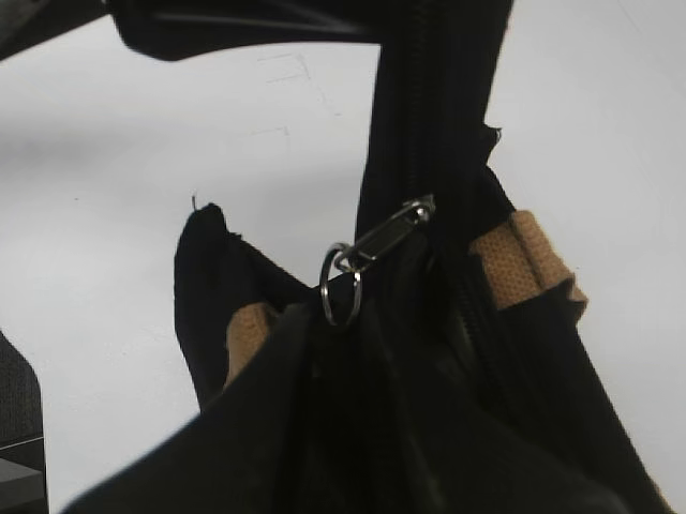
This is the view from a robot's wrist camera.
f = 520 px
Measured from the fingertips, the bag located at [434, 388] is 0.041 m away.
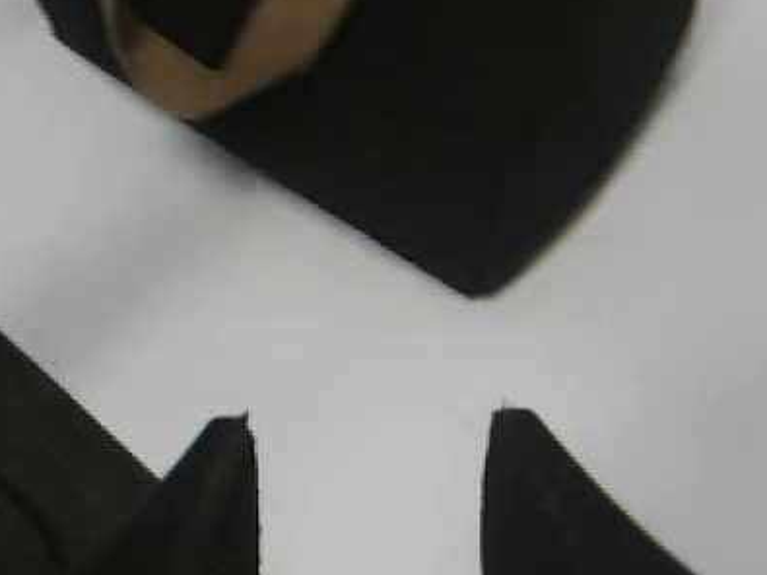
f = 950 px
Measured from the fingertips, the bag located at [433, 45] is 0.226 m away.
